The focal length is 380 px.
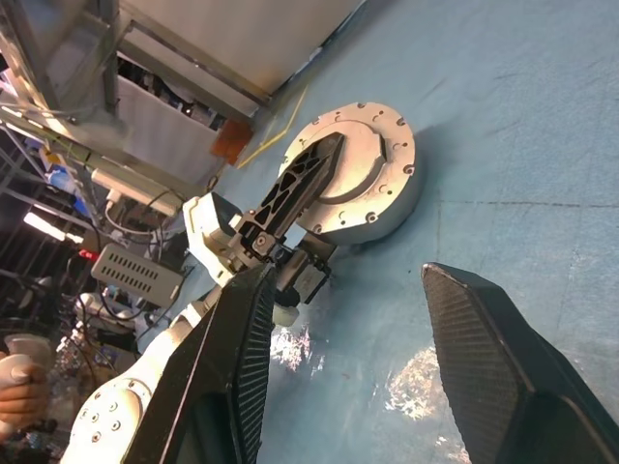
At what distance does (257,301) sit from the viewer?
0.263 ft

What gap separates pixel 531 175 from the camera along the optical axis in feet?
0.562

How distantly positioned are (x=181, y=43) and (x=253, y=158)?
12.68 inches

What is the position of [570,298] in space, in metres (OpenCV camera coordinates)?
(0.095, 0.023, 0.134)

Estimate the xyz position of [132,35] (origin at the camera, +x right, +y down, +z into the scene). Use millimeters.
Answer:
(-391, -456, 863)

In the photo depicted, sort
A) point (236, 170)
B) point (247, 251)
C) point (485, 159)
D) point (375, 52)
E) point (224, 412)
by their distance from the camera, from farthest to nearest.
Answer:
1. point (236, 170)
2. point (375, 52)
3. point (247, 251)
4. point (485, 159)
5. point (224, 412)

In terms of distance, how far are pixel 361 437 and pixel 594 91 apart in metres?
0.193

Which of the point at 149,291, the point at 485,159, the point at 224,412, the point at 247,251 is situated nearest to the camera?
the point at 224,412

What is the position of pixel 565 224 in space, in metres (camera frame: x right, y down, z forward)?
(0.102, -0.004, 0.147)

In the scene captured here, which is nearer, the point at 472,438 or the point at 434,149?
the point at 472,438

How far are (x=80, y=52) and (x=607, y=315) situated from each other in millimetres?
946

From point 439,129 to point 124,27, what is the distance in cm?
83.0

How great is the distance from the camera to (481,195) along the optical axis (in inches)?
7.58

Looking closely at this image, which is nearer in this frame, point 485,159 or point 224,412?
point 224,412

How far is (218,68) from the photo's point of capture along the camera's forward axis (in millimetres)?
882

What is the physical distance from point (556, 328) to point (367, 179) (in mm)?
120

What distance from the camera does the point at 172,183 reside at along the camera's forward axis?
0.988 meters

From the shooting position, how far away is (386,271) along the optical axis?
23.4 centimetres

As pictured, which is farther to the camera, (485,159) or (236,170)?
(236,170)

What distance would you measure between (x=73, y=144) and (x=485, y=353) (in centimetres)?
97.4

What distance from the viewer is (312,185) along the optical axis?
23.1cm

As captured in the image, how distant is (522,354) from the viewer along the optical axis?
0.064m

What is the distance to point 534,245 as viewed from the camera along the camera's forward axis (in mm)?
155
